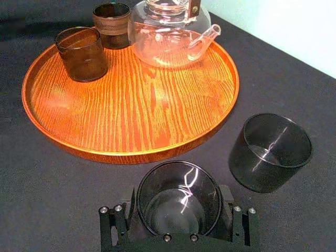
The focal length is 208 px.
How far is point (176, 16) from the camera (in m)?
0.301
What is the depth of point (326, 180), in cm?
23.0
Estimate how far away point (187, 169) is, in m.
0.187
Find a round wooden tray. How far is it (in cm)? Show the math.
Pixel: (131, 110)
Edges: (23, 105), (235, 101)
Span in pixels = √((235 − 23)² + (105 − 101)²) = 212 px
Real span ≈ 28.4 cm
Distance = focal length × real span ÷ span in pixels = 208 × 28.4 ÷ 212 = 27.9 cm
